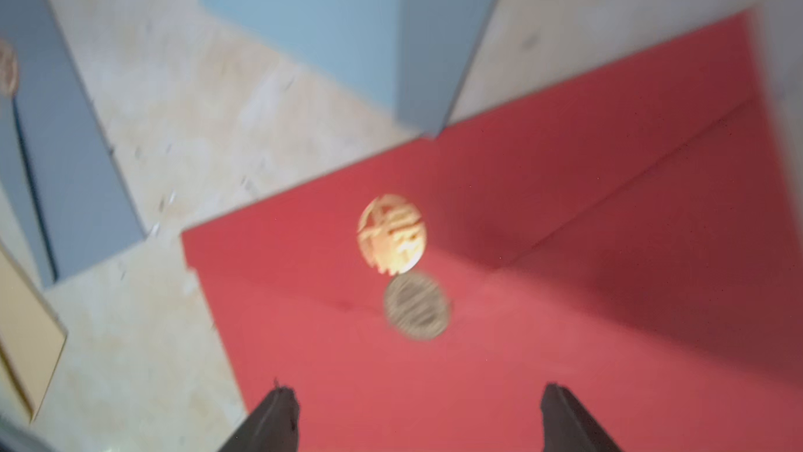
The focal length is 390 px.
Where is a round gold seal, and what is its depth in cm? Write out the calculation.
Position in the image: (391, 225)
Endpoints: (362, 212), (420, 257)
Size in pixels = √((420 − 362)² + (257 − 212)²) = 73 px
Real size ≈ 2.5 cm
Distance = focal length × real size / size in pixels = 390 × 2.5 / 73 = 13.4 cm
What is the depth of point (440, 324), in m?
0.139
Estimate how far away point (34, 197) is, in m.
0.225
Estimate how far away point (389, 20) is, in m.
0.124
